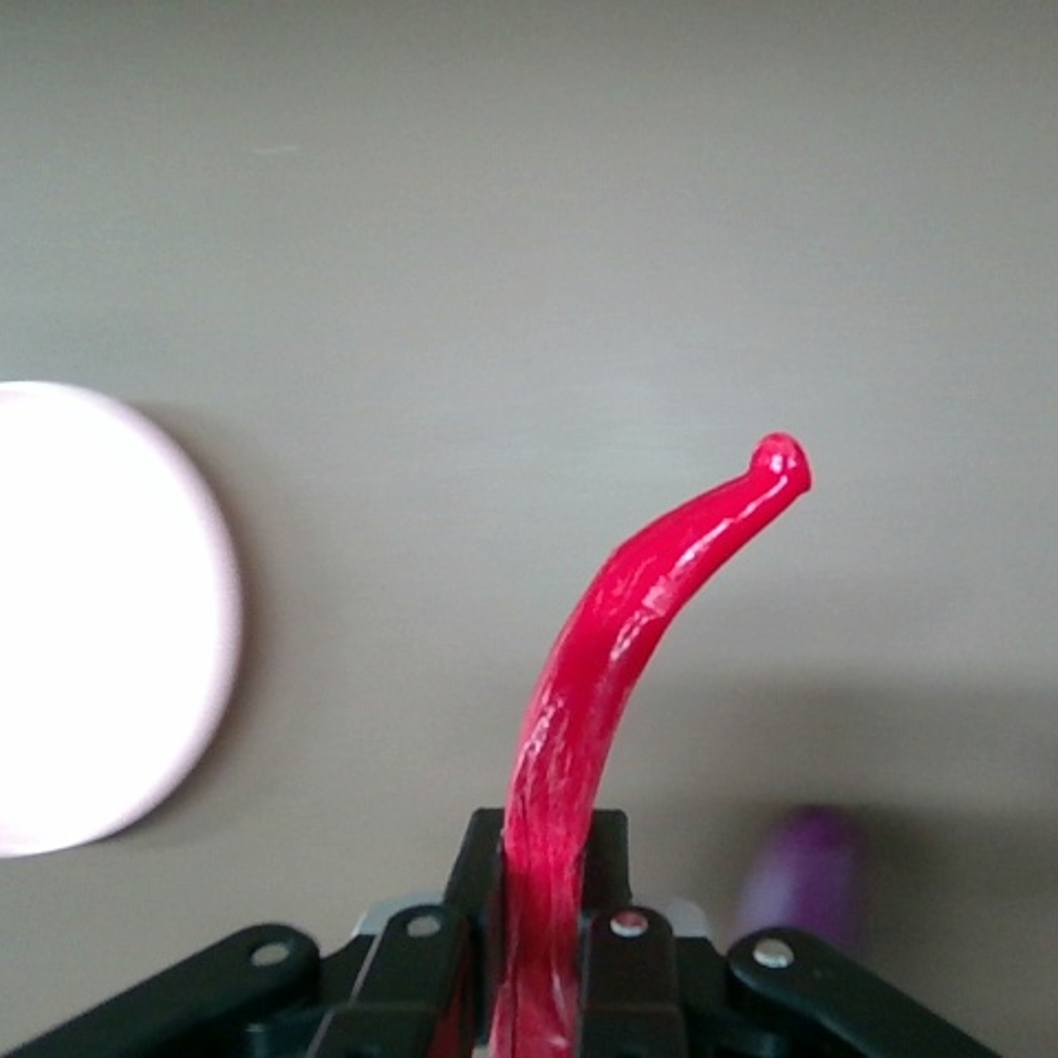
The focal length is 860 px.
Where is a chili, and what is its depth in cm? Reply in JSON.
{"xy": [638, 640], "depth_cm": 13.7}
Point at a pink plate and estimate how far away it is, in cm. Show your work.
Position in the image: (42, 618)
Endpoints: (65, 384), (65, 847)
Size in the image = 847 - 384 = 463 px
Physical size ~ 19.8 cm
Depth = focal length * physical size / size in the image = 860 * 19.8 / 463 = 36.8 cm
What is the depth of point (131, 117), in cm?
37.0
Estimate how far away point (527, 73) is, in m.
0.342
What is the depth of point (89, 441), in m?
0.365
